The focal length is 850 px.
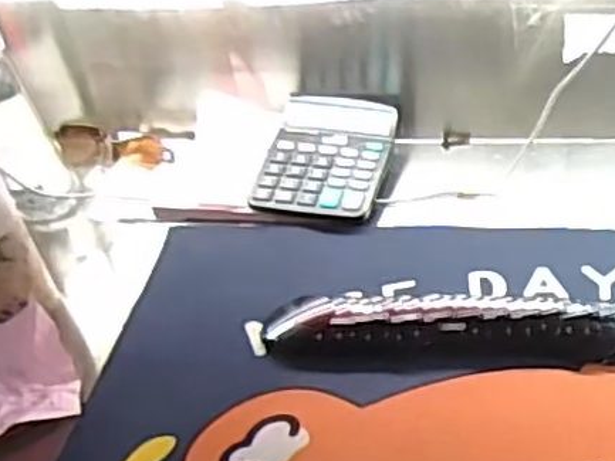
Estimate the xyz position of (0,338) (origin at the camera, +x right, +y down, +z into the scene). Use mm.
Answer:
(-247, 98, 824)

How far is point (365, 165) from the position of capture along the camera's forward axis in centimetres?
87.1

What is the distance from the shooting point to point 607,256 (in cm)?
73.3

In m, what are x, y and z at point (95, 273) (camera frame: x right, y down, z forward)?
(-0.207, 0.051, 0.998)

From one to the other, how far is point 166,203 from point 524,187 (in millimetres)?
354

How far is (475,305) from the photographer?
2.312ft

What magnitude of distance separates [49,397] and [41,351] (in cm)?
7.1

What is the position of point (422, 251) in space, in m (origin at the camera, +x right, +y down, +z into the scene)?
(0.109, 0.020, 0.805)

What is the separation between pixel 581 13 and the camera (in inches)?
31.35

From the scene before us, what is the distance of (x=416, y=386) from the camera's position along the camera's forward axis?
2.208ft

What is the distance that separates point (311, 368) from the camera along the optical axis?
708 millimetres

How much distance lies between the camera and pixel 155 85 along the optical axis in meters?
1.10

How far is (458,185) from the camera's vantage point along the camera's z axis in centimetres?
87.1

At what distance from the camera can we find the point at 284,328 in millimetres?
751
